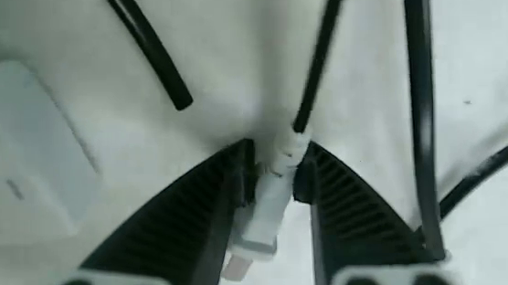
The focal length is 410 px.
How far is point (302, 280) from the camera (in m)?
0.15
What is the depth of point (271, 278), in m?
0.15
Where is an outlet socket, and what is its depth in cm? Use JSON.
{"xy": [21, 159], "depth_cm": 10.1}
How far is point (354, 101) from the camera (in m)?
0.11
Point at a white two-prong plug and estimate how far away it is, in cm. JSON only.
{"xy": [264, 216], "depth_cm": 12.2}
